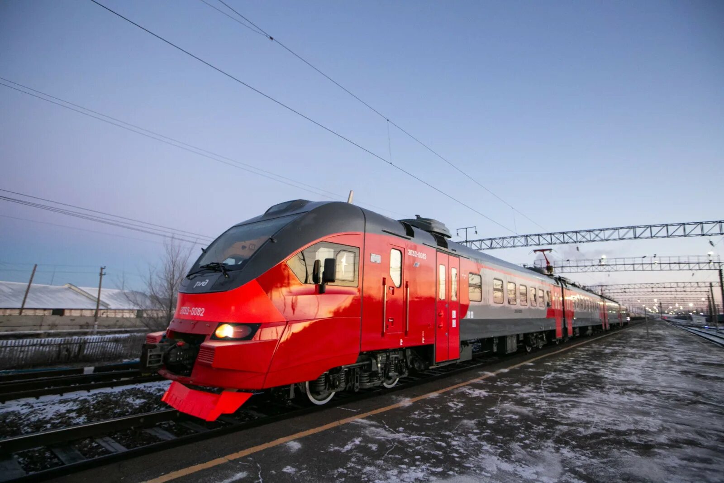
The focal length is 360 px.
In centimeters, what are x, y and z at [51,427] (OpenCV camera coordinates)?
(-446, 267, 522)

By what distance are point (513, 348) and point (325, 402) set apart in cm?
938

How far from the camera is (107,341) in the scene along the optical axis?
14.5m

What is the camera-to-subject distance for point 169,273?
21078 millimetres

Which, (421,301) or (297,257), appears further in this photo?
(421,301)

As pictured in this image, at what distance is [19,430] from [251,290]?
12.7 feet

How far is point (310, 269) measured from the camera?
5551 millimetres

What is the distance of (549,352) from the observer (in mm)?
15234

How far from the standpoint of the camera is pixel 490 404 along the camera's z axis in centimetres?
663

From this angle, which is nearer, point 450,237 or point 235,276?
point 235,276

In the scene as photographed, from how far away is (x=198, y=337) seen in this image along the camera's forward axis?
5156 millimetres

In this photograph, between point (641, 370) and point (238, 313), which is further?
point (641, 370)

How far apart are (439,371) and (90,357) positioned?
43.4 ft

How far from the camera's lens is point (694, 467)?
13.5 ft

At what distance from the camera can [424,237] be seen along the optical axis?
8.51 meters

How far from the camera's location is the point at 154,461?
3887 mm

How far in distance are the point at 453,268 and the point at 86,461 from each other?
789cm

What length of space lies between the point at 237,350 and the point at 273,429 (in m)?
1.31

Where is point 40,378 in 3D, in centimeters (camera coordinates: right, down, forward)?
(-748, 317, 845)

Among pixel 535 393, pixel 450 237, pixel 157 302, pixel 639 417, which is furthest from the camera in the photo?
pixel 157 302

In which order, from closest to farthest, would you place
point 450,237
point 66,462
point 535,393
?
point 66,462 < point 535,393 < point 450,237

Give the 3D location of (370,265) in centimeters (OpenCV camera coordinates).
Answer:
(15, 44, 660)

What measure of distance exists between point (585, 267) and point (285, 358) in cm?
4860
